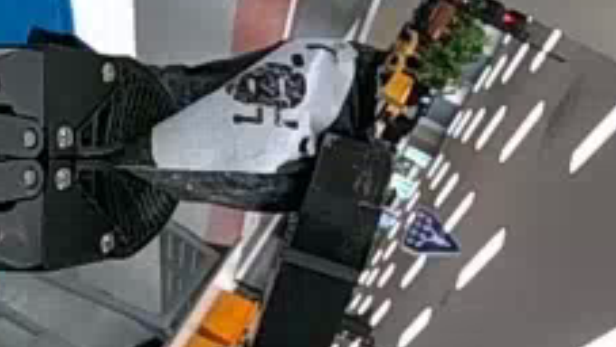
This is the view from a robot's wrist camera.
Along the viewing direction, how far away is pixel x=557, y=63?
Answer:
about 647.9 centimeters
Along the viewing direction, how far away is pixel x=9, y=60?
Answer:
about 16.6 centimeters
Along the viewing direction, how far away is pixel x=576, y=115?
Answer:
about 534.8 centimeters
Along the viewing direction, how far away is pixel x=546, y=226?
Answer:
about 473.6 centimeters
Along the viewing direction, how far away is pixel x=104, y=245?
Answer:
about 20.9 centimeters
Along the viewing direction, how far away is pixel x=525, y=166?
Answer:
about 604.7 centimeters
